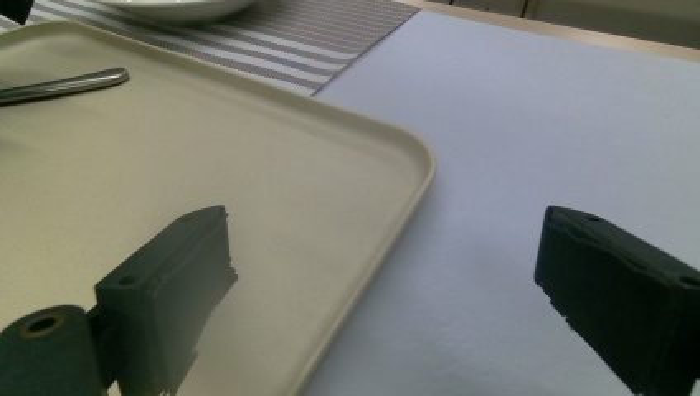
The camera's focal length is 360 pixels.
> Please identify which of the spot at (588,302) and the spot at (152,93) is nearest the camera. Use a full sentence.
Looking at the spot at (588,302) and the spot at (152,93), the camera sits closer to the spot at (588,302).
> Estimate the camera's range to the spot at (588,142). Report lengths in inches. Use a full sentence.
From the viewpoint of this photo, the spot at (588,142) is 8.7 in away.
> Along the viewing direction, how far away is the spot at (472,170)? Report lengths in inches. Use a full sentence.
Seen from the camera, the spot at (472,170) lies at a depth of 7.9 in.
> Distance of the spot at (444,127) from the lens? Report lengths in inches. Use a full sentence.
Looking through the camera, the spot at (444,127) is about 9.0 in away.
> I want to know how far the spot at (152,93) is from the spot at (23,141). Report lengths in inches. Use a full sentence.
As the crow flies, the spot at (152,93) to the spot at (23,141) is 3.1 in.
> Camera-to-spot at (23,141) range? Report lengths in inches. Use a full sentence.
The estimated depth of the spot at (23,141) from the camera is 8.4 in.
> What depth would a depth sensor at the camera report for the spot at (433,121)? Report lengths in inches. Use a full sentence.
The spot at (433,121) has a depth from the camera of 9.2 in.
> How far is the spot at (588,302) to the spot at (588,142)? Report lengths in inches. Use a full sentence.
The estimated distance from the spot at (588,142) to the spot at (588,302) is 7.0 in.
